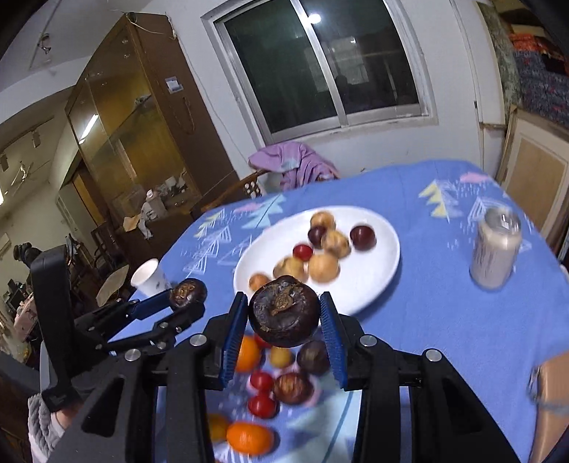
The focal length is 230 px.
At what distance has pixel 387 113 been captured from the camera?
1143mm

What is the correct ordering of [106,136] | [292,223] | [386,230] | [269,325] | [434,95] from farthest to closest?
[106,136] > [434,95] > [292,223] > [386,230] > [269,325]

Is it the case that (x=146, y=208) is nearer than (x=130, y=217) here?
Yes

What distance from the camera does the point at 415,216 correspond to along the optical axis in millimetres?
360

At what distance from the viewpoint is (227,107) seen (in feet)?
4.23

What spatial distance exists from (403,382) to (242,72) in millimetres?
1660

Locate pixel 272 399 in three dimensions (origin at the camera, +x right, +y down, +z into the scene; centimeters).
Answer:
(-1.3, 17.1, 18.4)

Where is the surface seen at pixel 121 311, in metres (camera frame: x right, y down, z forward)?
(-0.163, 0.078, 0.171)

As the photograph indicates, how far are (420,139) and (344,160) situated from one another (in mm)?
504

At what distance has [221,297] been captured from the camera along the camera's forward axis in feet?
1.22

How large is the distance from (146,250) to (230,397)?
158.8 centimetres

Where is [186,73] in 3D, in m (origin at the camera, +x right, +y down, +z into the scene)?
(-0.636, -1.045, 1.109)

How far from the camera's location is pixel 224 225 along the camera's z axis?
61.2cm

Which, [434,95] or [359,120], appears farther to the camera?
[359,120]

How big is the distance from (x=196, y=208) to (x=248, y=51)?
1.12 meters

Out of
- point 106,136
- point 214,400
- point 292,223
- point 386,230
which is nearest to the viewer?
point 214,400

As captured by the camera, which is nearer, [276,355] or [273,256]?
[276,355]

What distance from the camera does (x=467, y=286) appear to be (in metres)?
0.21

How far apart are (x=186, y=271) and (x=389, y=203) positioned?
0.47m

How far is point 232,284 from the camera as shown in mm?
394

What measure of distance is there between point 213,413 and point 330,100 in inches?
59.90

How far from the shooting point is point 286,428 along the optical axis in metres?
0.17

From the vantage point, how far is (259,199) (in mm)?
664
